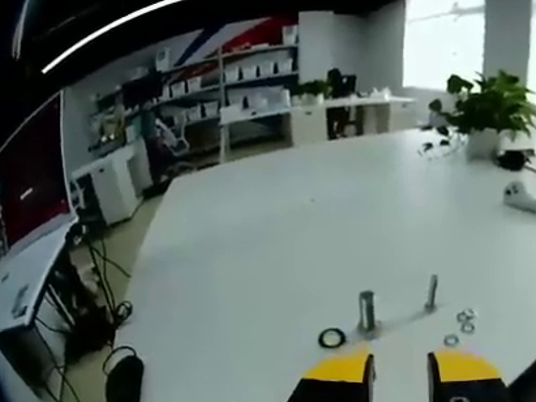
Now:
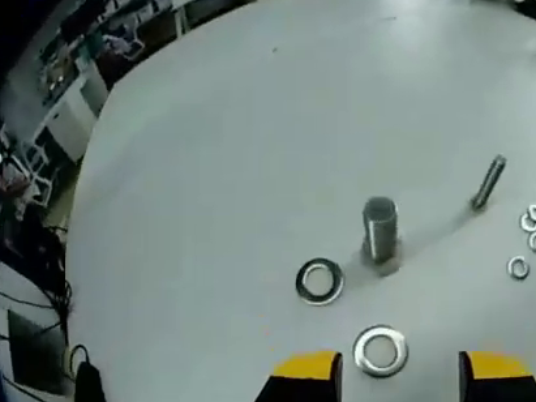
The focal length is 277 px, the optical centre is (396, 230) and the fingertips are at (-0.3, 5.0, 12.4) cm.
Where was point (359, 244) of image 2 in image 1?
[357, 323]
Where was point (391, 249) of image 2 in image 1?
[374, 321]
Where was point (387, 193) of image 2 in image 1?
[372, 289]
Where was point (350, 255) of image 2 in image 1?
[351, 328]
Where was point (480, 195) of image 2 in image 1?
[429, 300]
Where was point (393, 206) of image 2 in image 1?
[374, 293]
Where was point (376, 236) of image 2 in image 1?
[365, 311]
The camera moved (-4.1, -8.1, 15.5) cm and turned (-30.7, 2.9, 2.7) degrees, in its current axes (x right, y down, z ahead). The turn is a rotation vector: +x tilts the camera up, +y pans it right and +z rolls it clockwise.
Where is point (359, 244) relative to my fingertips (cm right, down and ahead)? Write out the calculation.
In image 1: (357, 323)
Lens distortion: too large to triangulate
Estimated depth ≈ 21.2 cm
Right of the camera = (x - centre x) · depth / focal length = (359 - 396) · 21.2 / 277 = -2.8 cm
Down from the camera = (y - centre y) · depth / focal length = (244 - 230) · 21.2 / 277 = 1.1 cm
From the fingertips = (right, down, depth) - fingertips = (-2.8, 1.1, 21.2) - (-0.3, 5.0, 12.4) = (-2.5, -3.9, 8.8) cm
Would the fingertips close on that exact spot? no
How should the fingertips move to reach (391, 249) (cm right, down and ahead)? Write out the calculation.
In image 1: (374, 321)
Lens distortion: too large to triangulate
Estimated depth ≈ 18.1 cm
Right of the camera = (x - centre x) · depth / focal length = (391 - 396) · 18.1 / 277 = -0.3 cm
Down from the camera = (y - centre y) · depth / focal length = (249 - 230) · 18.1 / 277 = 1.2 cm
From the fingertips = (right, down, depth) - fingertips = (-0.3, 1.2, 18.1) - (-0.3, 5.0, 12.4) = (0.0, -3.8, 5.7) cm
Would the fingertips close on that exact spot? no
